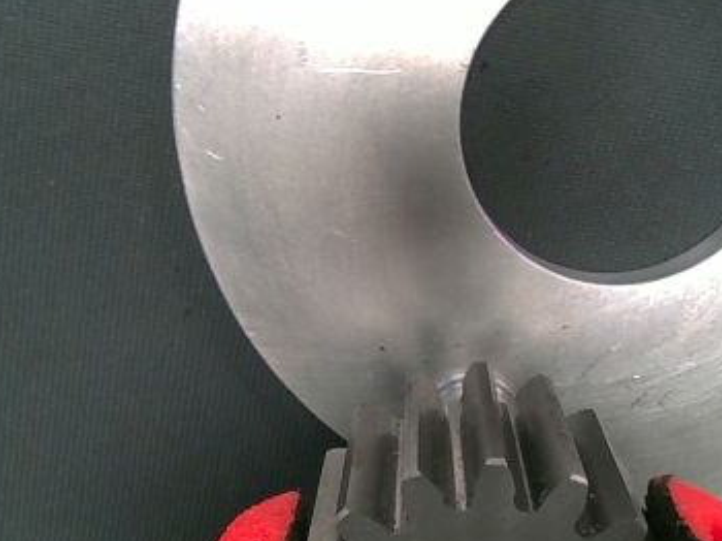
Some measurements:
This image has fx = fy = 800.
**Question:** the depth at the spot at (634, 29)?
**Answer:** ~12.2 cm

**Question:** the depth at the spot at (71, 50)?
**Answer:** ~12.8 cm

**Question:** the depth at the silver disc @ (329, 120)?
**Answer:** ~12.3 cm

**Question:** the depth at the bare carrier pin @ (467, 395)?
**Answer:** ~9.8 cm

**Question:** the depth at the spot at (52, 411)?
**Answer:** ~14.5 cm

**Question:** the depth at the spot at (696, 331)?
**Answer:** ~12.7 cm

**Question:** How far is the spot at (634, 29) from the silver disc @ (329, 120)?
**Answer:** ~4.9 cm

